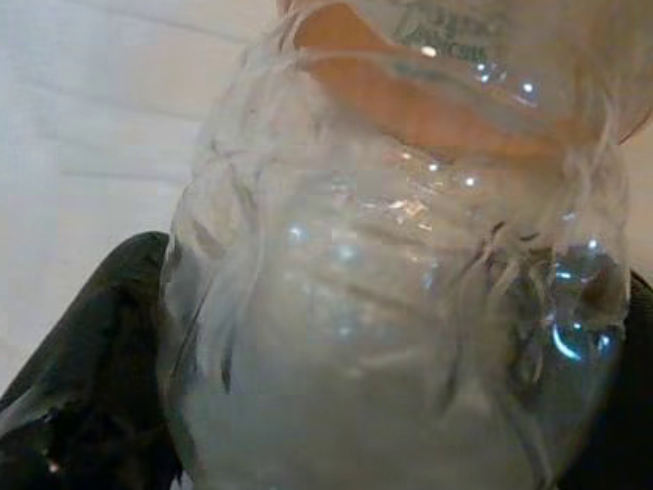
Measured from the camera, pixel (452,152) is 74 mm away.
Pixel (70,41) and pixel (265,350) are 103 mm apart.
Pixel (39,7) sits 140 mm from the camera.
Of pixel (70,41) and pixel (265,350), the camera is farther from pixel (70,41).
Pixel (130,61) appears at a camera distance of 134 mm.
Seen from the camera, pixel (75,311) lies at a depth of 72 mm.
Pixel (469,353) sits 67 mm from the camera.
